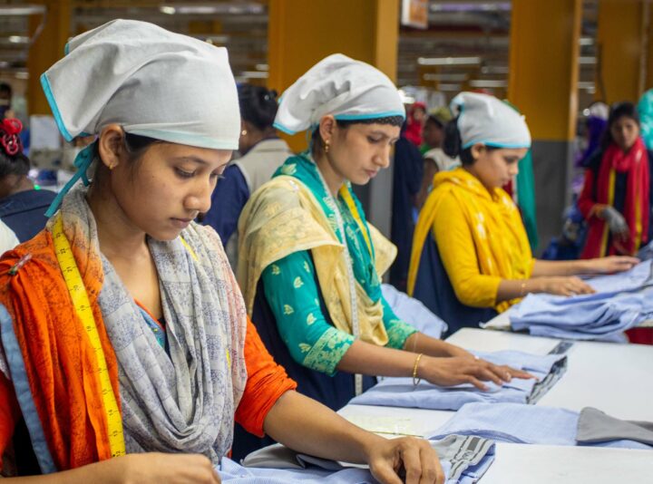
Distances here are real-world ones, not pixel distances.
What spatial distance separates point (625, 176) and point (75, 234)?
5.15 metres

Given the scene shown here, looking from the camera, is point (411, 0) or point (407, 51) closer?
point (411, 0)

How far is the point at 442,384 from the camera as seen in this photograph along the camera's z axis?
7.12ft

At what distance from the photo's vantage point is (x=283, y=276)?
7.44 feet

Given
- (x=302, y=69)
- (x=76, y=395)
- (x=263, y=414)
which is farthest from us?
(x=302, y=69)

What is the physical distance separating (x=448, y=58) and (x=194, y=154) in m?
20.2

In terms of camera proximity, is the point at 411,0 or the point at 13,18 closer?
the point at 411,0

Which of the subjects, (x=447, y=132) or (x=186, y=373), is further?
(x=447, y=132)

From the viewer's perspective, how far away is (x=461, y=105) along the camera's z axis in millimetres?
3699

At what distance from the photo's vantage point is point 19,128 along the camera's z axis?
239cm

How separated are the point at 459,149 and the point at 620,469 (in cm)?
222

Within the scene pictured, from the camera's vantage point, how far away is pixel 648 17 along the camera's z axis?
1327 cm

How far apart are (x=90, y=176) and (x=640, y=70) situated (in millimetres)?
12296

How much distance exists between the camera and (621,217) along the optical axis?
5.76 m

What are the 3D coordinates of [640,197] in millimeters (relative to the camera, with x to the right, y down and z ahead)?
(1973, -282, 5977)

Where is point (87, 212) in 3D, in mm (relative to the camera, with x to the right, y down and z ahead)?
(-358, -44, 1426)

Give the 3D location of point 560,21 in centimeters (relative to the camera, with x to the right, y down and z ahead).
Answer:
(207, -195, 841)

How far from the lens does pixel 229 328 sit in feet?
5.10

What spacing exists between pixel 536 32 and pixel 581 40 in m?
8.35

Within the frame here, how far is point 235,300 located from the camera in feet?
5.25

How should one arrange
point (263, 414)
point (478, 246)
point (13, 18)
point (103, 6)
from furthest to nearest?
point (13, 18)
point (103, 6)
point (478, 246)
point (263, 414)

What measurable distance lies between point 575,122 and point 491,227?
545cm

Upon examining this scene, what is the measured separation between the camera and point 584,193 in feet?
20.3
